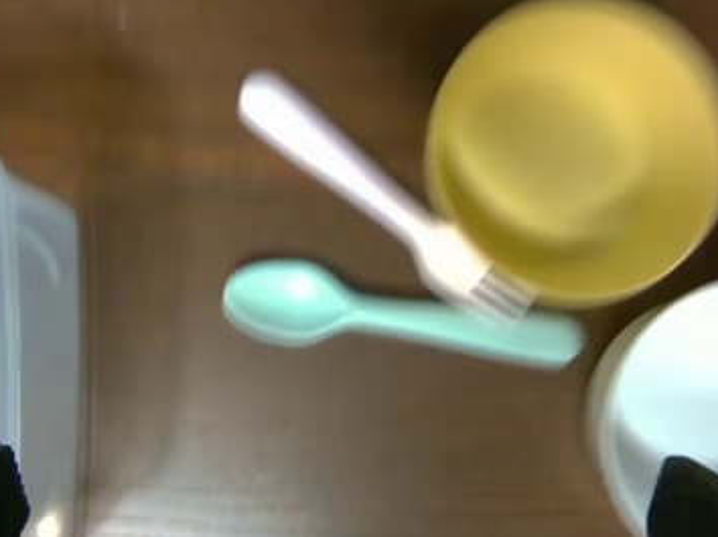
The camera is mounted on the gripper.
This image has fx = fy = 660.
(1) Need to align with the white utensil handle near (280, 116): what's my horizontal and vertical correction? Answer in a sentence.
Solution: To center the white utensil handle on the tool axis, the gripper moves 2.2 centimeters to the left and 0.8 centimeters up.
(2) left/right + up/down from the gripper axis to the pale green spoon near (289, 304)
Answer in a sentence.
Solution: It's 1.8 centimeters to the left and 6.6 centimeters down in the gripper's frame.
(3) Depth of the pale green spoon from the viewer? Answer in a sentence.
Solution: The image puts the pale green spoon at a depth of 28.9 centimeters.
